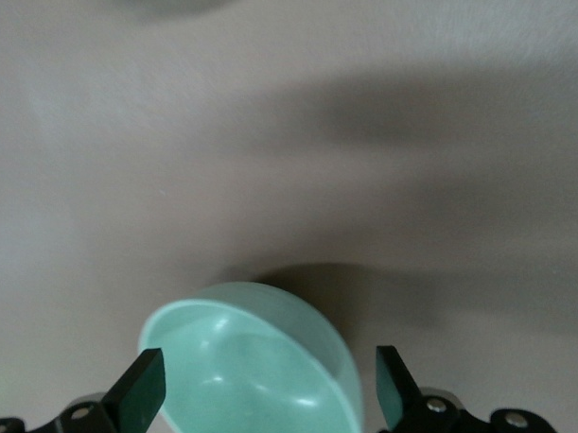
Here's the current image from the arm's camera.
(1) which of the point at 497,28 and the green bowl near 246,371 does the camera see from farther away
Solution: The green bowl near 246,371.
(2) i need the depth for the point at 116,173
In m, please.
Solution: 0.244 metres.
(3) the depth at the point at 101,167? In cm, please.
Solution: 24.8 centimetres.
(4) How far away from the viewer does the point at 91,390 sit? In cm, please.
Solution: 36.8 centimetres.
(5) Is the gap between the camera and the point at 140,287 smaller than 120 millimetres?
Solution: No.
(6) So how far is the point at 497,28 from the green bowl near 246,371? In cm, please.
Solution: 24.0 centimetres.
